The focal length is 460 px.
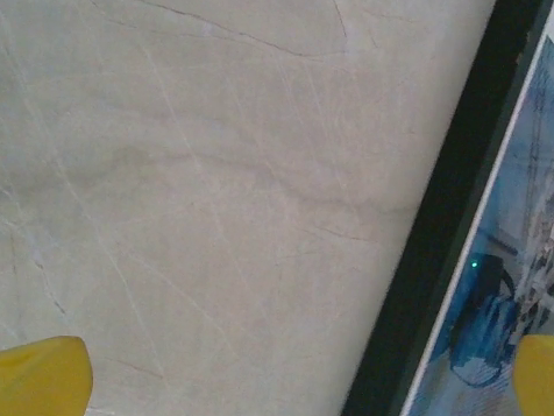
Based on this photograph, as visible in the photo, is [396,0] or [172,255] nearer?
[172,255]

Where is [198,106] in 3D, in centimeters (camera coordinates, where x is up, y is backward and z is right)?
(3.4, -15.4, -2.6)

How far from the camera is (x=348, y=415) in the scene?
0.750ft

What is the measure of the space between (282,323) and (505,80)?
6.26 inches

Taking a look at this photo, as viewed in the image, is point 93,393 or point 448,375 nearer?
point 93,393

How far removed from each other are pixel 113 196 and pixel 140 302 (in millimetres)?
38

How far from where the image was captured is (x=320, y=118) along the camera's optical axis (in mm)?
183

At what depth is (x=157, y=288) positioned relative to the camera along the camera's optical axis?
16.1 centimetres

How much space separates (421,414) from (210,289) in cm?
16.5

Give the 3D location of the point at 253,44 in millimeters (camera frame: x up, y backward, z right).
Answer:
(58, -160, -8)

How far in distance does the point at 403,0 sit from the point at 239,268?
0.442 ft

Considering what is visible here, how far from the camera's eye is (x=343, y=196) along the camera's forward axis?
7.86 inches

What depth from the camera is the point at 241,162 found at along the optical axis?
0.551 feet

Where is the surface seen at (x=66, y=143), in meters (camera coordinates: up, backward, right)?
(0.019, -0.135, -0.061)

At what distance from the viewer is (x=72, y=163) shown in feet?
0.45

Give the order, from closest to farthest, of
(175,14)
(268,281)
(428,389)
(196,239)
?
(175,14)
(196,239)
(268,281)
(428,389)

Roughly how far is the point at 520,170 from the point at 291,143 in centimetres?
17.3

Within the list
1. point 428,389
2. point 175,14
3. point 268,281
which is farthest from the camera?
point 428,389

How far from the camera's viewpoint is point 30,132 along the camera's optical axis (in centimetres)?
12.9

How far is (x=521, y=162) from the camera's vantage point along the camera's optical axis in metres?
0.27

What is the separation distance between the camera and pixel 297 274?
19.5 cm

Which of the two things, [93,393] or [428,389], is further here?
[428,389]

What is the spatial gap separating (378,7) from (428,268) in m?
0.12
